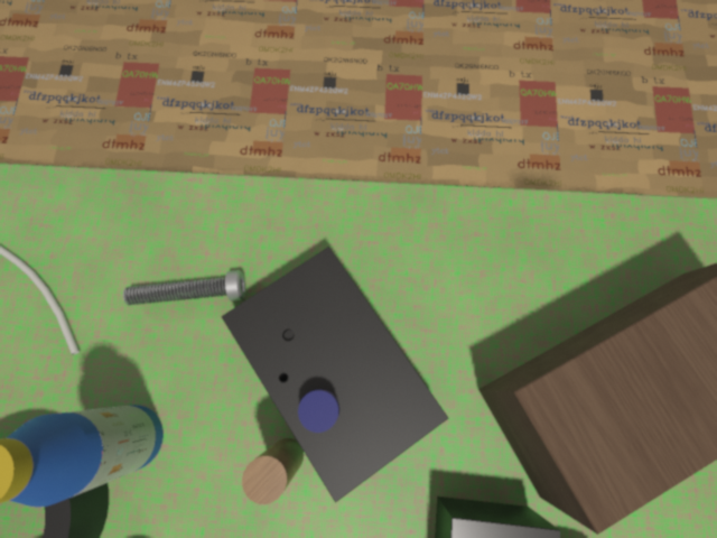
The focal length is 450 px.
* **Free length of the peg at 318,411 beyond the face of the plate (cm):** 2.3
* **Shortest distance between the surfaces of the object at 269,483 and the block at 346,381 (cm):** 0.9
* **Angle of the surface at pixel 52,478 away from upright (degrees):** 22
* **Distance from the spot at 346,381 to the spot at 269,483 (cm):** 8.0
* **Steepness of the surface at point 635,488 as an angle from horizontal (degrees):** 0
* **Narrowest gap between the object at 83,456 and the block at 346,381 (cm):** 9.0
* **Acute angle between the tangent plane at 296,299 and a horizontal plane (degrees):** 0
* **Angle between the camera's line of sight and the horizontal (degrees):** 76
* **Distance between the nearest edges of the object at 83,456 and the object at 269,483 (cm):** 8.5
